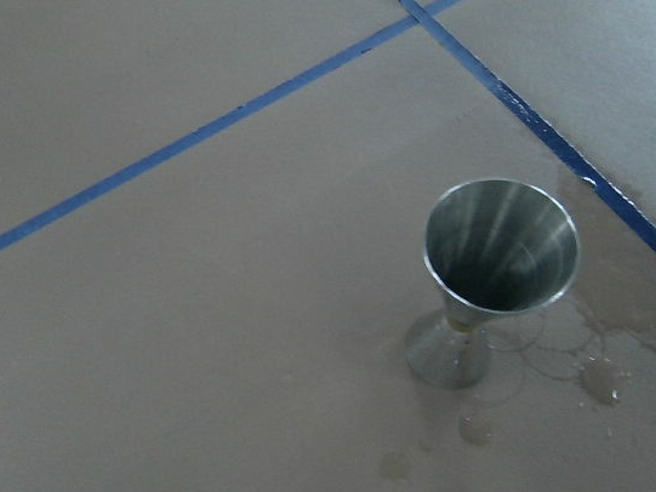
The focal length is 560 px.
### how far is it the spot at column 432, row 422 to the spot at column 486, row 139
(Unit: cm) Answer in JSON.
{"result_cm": 16.6}

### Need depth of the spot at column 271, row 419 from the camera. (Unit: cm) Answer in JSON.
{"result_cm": 27.0}

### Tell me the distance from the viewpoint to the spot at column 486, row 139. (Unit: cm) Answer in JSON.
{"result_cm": 33.2}

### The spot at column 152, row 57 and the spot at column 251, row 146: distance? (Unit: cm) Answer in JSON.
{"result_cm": 10.4}

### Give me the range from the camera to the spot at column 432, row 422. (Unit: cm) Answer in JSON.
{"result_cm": 26.5}

